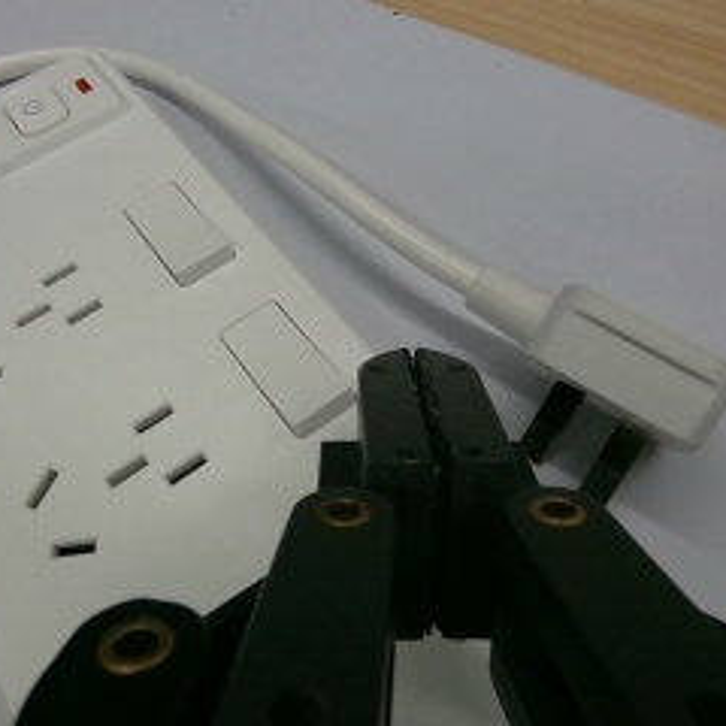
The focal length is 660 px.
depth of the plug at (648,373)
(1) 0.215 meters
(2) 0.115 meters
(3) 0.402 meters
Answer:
(2) 0.115 meters
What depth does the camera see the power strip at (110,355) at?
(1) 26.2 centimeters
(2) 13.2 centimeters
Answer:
(2) 13.2 centimeters
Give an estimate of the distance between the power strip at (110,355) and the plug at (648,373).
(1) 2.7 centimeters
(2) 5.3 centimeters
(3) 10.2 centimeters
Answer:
(3) 10.2 centimeters
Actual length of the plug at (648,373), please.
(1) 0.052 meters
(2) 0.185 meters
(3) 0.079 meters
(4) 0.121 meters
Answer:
(1) 0.052 meters
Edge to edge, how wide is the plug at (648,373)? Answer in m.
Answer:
0.016 meters.
